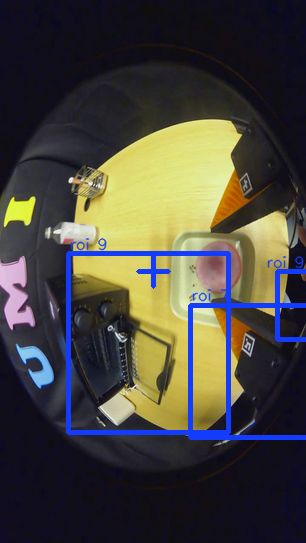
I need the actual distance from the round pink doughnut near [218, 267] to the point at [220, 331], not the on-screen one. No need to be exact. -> approx 120mm
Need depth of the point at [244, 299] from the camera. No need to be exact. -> Estimated at 180mm.
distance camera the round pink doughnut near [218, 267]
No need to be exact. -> That's 194mm.
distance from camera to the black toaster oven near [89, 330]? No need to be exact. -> About 211mm.
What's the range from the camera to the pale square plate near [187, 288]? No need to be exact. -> The depth is 239mm.
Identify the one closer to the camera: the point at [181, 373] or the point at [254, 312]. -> It looks like the point at [254, 312] is nearer.
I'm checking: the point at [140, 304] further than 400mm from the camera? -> No.
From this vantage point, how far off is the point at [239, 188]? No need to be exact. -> Estimated at 74mm.
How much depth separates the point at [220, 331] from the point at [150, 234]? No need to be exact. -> Just about 61mm.
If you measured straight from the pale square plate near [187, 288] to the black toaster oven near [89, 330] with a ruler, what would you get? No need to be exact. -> Just about 223mm.
